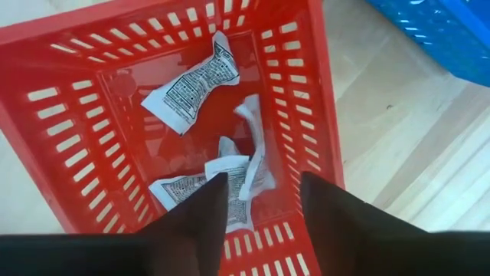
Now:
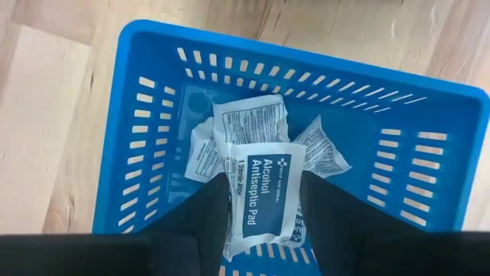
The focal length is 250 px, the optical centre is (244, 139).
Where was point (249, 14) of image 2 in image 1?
out of view
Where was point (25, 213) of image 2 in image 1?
out of view
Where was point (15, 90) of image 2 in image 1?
out of view
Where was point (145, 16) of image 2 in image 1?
out of view
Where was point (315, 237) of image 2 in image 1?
on the gripper
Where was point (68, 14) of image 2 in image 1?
out of view
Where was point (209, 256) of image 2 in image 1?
on the gripper
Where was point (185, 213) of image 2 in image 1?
on the gripper
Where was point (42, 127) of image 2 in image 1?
out of view
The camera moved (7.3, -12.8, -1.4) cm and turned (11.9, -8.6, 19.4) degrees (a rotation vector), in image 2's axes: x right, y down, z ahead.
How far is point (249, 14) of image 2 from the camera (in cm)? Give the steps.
In image 1: out of view, so can't triangulate
Depth by eye ≈ 15.0 cm
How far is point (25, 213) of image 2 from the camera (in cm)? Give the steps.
In image 1: out of view, so can't triangulate
Depth by eye ≈ 15.2 cm
